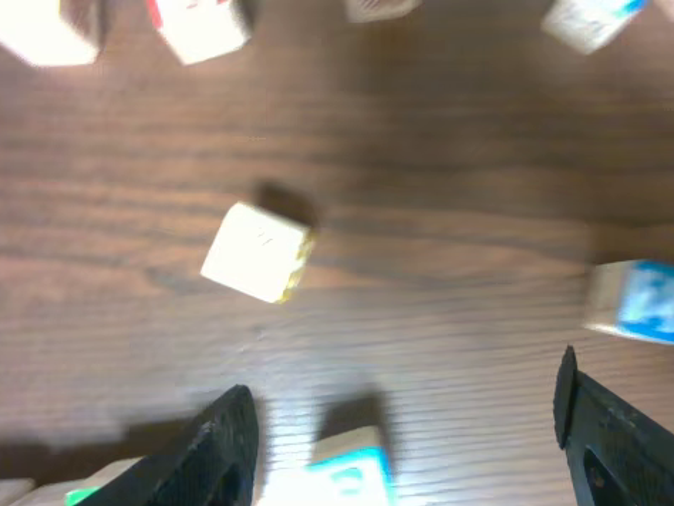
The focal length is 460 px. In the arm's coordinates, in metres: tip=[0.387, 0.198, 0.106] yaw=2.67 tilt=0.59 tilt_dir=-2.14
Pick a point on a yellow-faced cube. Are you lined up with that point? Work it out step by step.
Yellow-faced cube: pixel (258, 255)
Where the gripper would land: (382, 370)
Gap right in the picture ≈ -0.049 m
Gap up in the picture ≈ 0.046 m
Picture right, in the arm's axes = (cos(yaw), sin(yaw)) = (cos(2.67), sin(2.67)) = (-0.891, 0.454)
Picture up, in the arm's axes = (-sin(yaw), cos(yaw)) = (-0.454, -0.891)
Move = gap right × picture right + gap up × picture up = -0.049 × (-0.891, 0.454) + 0.046 × (-0.454, -0.891) = (0.023, -0.063) m
Goal = tip + move = (0.387, 0.198) + (0.023, -0.063) = (0.410, 0.135) m
Distance to move = √(0.023² + (-0.063)²) = 0.067 m
Lined up (within 0.02 m)? 0.067 ≥ 0.02, so no
